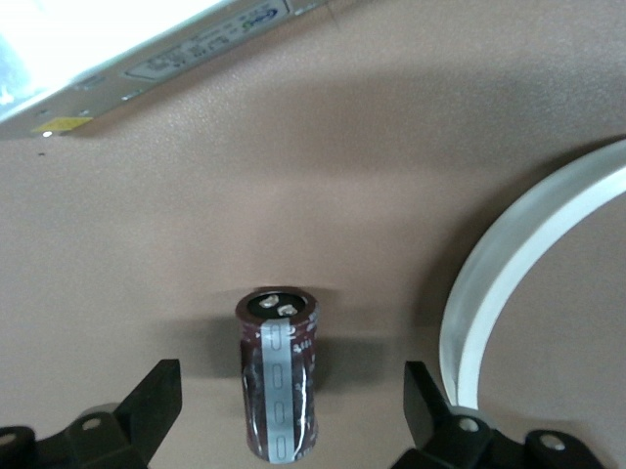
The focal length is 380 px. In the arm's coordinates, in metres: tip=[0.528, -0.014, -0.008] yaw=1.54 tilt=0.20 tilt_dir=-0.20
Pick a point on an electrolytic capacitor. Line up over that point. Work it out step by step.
Electrolytic capacitor: at (279, 410)
Where the gripper would land: (292, 381)
Offset right in the image: about -0.002 m
Offset up in the image: about 0.009 m (measured in the arm's xy plane; from this camera angle, the point appears below the landing spot)
Image right, in the arm's axes = (cos(yaw), sin(yaw)) = (cos(1.54), sin(1.54)) = (0.031, 1.000)
Image up, in the arm's axes = (-sin(yaw), cos(yaw)) = (-1.000, 0.031)
Move = offset right * image right + offset up * image up = -0.002 * (0.031, 1.000) + 0.009 * (-1.000, 0.031) = (-0.009, -0.002) m
Target = tip + move = (0.528, -0.014) + (-0.009, -0.002) = (0.519, -0.016) m
Length of the move = sqrt((-0.009)^2 + (-0.002)^2) = 0.009 m
Lined up before moving (within 0.02 m)? 0.009 < 0.02, so yes
